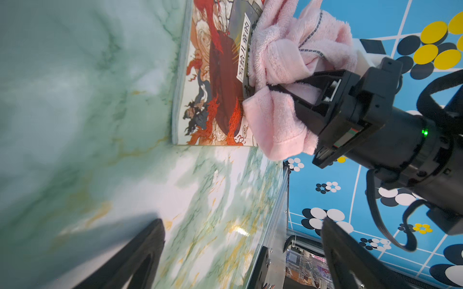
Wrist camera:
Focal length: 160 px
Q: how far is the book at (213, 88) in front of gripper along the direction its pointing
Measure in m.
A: ~0.058 meters
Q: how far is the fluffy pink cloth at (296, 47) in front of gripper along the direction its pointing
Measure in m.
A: ~0.105 meters
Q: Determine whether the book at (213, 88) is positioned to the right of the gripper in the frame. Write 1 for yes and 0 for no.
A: 0
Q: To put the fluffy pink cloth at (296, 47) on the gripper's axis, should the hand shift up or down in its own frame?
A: up
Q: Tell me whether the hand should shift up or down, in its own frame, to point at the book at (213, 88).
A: up
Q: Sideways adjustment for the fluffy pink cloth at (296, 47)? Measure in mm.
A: right 52 millimeters
